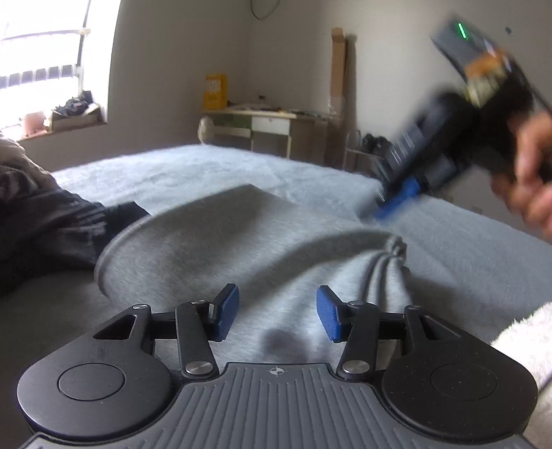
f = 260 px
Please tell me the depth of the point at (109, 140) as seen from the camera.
The camera is separated from the point at (109, 140) by 52.5 inches.
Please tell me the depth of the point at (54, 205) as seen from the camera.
The camera is separated from the point at (54, 205) by 10.7 inches.
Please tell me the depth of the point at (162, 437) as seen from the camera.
The camera is separated from the point at (162, 437) by 1.4 inches.
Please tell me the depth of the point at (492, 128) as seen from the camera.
The camera is separated from the point at (492, 128) by 4.4 inches.
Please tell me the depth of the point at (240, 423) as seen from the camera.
The camera is separated from the point at (240, 423) by 1.7 inches.
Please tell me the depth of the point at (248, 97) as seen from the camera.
The camera is separated from the point at (248, 97) by 78.5 inches.
